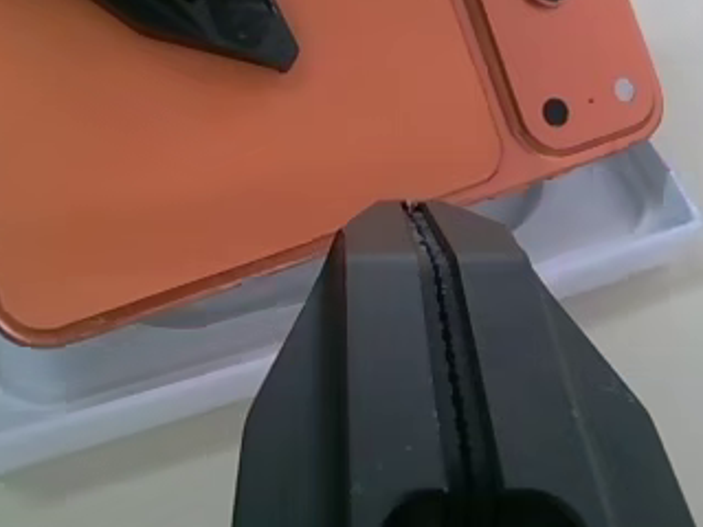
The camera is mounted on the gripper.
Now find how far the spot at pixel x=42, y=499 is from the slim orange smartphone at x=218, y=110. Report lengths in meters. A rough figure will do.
0.09 m
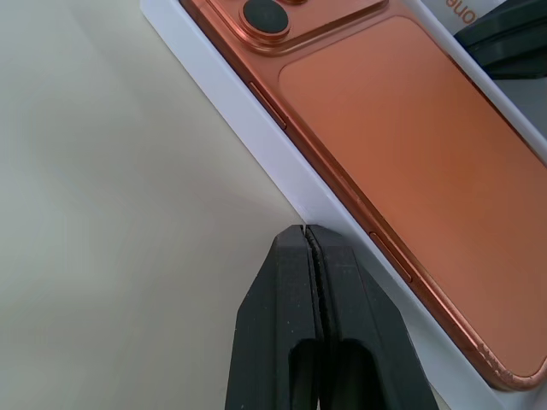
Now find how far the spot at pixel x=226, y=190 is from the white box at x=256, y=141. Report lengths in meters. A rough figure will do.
0.02 m
